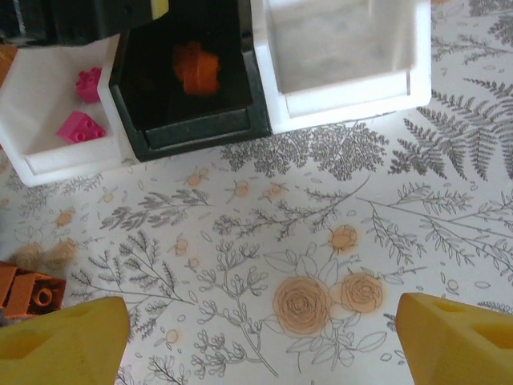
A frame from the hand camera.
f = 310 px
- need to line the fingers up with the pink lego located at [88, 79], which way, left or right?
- left
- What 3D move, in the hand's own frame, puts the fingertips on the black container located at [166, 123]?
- 7.7 cm to the left; 1.3 cm up; 19.2 cm forward
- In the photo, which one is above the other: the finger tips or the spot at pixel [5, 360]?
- the finger tips
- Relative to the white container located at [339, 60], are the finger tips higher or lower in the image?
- lower
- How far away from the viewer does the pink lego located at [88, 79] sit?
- 35.4 cm
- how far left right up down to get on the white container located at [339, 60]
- 7.9 cm to the right; 6.0 cm up
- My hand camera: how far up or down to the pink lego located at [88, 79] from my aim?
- 3.8 cm up
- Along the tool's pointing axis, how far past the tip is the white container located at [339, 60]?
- 25.9 cm
